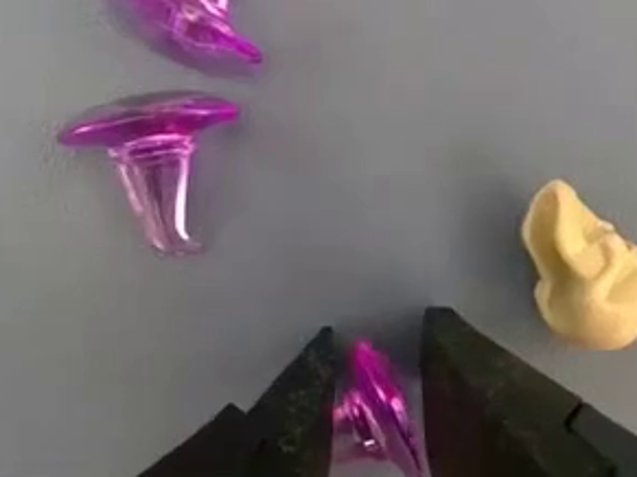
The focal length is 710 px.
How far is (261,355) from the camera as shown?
0.344 feet

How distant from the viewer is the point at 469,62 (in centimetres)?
10.3

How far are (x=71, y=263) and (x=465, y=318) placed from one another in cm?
5.8

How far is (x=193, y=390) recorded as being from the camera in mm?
104

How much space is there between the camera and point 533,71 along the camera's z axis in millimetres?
104

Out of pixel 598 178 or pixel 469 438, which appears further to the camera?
pixel 598 178

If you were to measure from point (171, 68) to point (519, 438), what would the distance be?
0.213ft

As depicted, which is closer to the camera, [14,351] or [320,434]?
[320,434]

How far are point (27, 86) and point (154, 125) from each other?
0.018m

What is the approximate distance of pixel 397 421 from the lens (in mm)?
105

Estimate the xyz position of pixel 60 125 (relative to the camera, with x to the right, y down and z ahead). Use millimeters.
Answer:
(-36, -16, 96)

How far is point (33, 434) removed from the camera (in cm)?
10.2

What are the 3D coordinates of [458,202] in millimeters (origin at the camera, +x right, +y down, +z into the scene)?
(21, -5, 106)

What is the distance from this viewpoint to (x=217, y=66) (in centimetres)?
9.8

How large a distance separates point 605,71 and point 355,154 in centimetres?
3.9

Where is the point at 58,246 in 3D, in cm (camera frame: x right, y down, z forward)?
(-3.7, 0.1, 9.9)

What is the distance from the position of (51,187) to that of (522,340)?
0.240 ft

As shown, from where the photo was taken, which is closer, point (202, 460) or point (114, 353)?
point (202, 460)

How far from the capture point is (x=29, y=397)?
101 millimetres

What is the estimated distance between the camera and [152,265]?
0.101 m

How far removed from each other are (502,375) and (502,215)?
3.1cm
